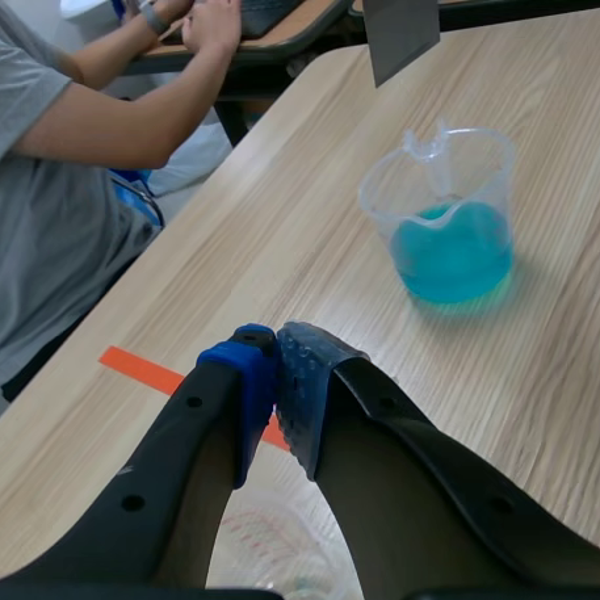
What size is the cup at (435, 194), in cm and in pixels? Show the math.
Actual size ≈ 11.5 cm
Edge pixels: (434, 301), (437, 135)
Apparent size = √((437 − 434)² + (301 − 135)²) = 166 px
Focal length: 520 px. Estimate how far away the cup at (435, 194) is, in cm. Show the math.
Distance = focal length × actual size / apparent size = 520 × 11.5 / 166 = 36.0 cm
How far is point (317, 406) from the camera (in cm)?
8.7
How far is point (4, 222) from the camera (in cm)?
71.4
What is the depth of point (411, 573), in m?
0.066
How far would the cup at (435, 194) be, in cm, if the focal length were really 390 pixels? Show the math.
Distance = focal length × actual size / apparent size = 390 × 11.5 / 166 = 27.0 cm
